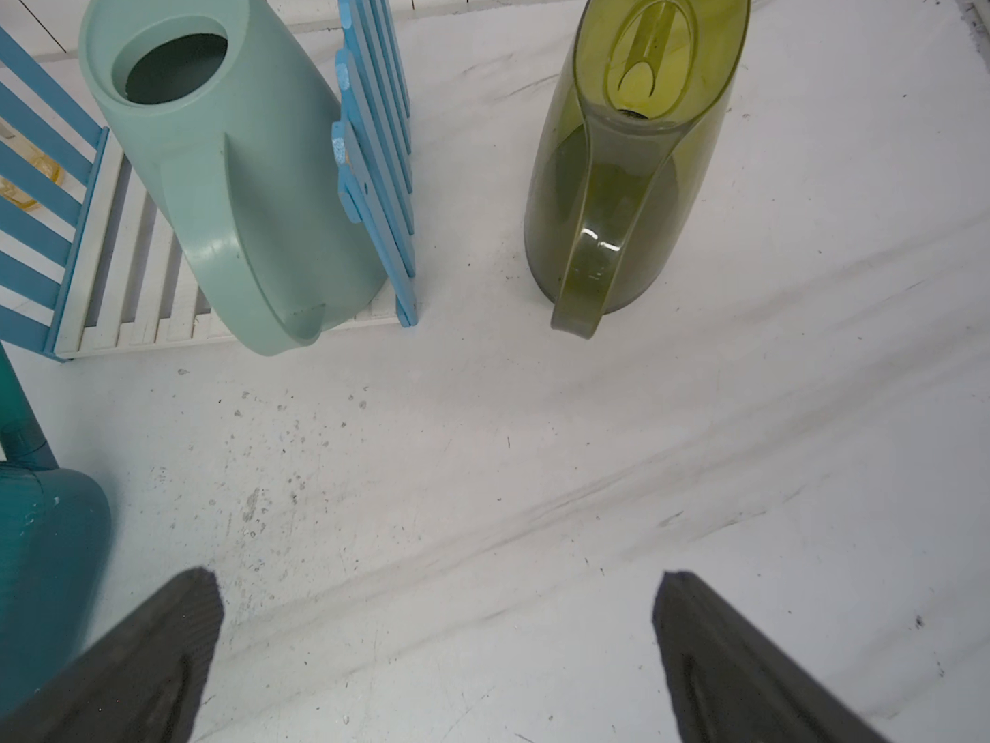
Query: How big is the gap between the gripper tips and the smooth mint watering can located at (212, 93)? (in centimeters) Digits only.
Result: 19.7
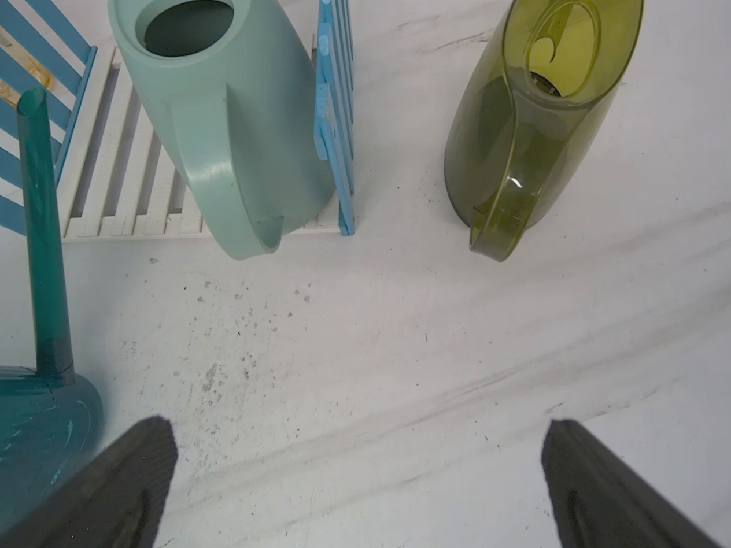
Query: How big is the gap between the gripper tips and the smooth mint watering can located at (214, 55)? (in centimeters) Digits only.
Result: 18.0
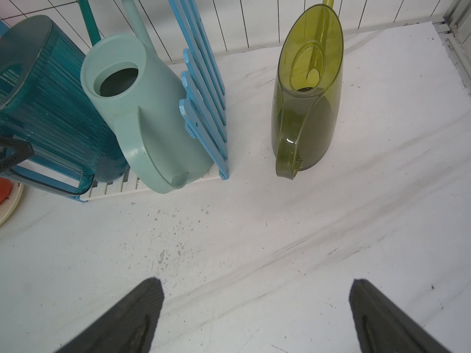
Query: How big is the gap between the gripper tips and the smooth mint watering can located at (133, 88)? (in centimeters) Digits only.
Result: 22.3
